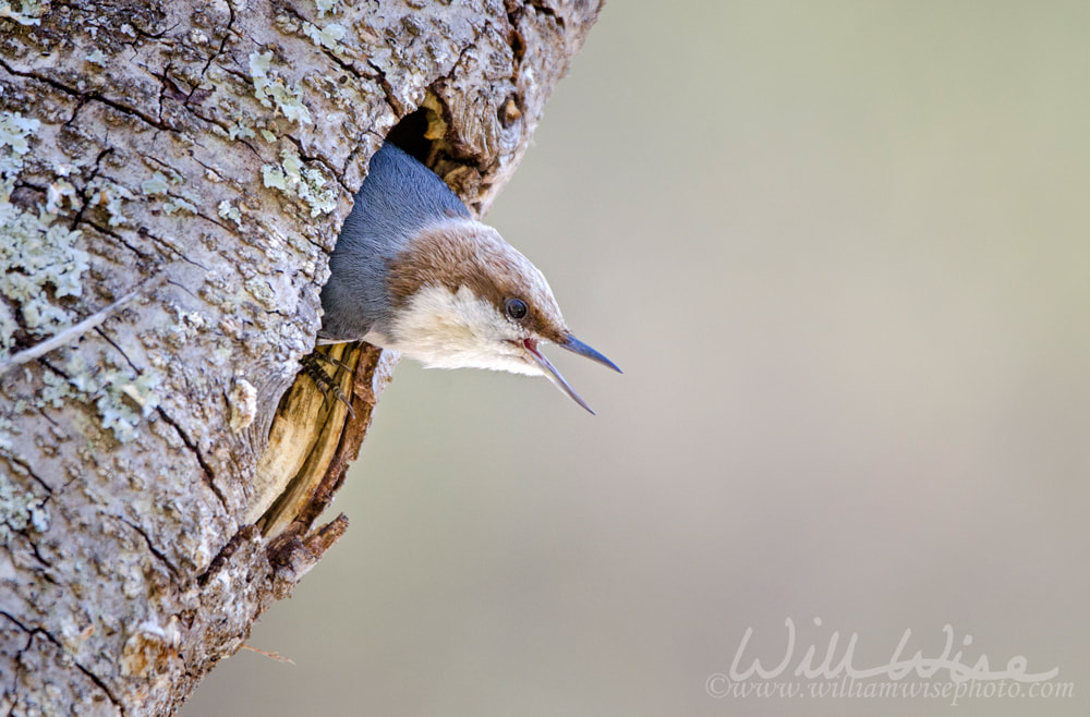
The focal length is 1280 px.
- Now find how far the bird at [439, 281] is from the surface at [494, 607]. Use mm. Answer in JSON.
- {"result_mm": 105}
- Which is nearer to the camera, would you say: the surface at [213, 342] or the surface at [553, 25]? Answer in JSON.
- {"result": "surface at [213, 342]"}
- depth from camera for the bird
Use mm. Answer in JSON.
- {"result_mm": 185}
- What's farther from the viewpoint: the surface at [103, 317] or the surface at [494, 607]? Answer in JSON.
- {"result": "surface at [494, 607]"}
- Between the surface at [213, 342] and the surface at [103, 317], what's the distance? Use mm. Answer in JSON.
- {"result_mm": 13}
